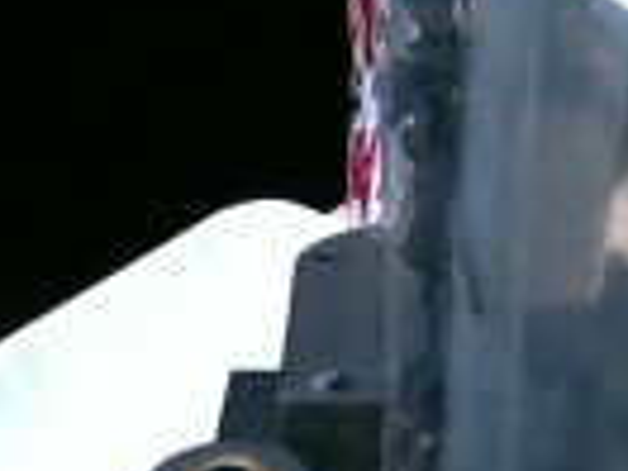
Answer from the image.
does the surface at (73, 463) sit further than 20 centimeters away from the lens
Yep

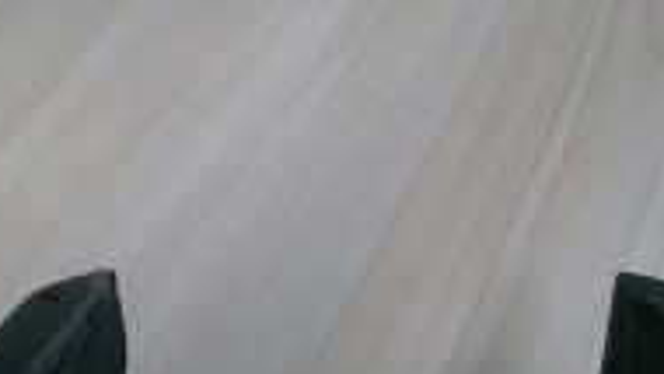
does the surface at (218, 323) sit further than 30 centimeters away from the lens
Nope

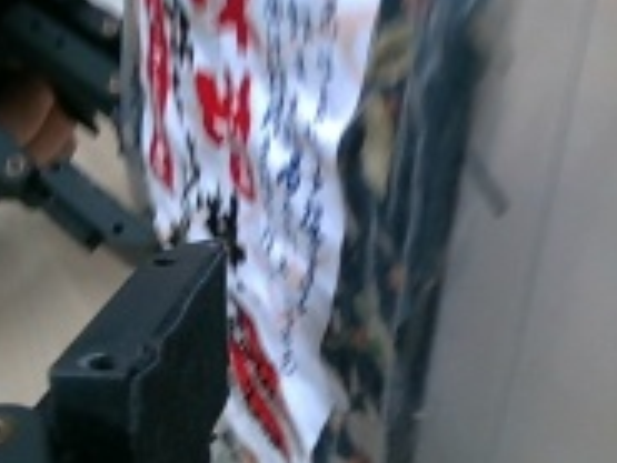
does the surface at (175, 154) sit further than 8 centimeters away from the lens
Yep

